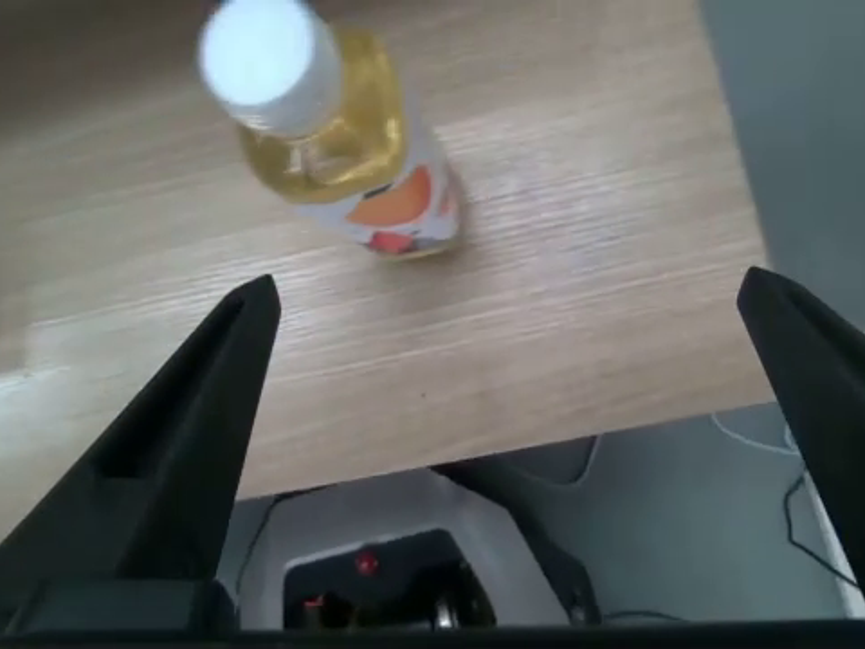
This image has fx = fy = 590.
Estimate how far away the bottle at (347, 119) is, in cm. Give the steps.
Real size ≈ 6.3 cm
Endpoints: (254, 173), (399, 89)
Size in pixels = sqrt((399 - 254)^2 + (173 - 89)^2) = 168 px
Depth = focal length * real size / size in pixels = 590 * 6.3 / 168 = 22.1 cm
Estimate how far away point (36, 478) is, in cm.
36.5
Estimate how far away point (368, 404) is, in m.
0.35
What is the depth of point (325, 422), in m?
0.35
